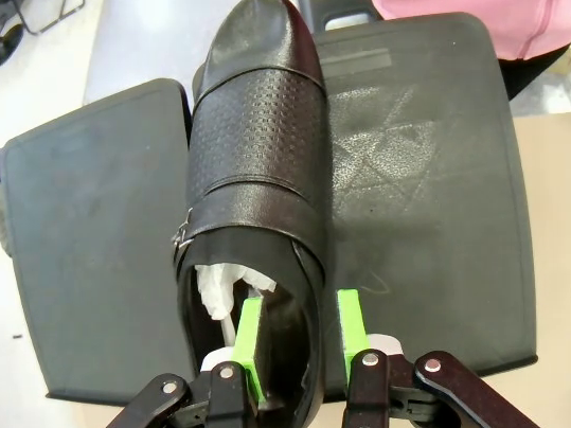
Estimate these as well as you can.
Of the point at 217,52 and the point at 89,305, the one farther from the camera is the point at 89,305.
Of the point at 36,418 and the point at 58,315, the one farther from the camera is the point at 36,418.
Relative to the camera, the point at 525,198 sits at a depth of nine inches.
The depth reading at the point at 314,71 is eight inches.
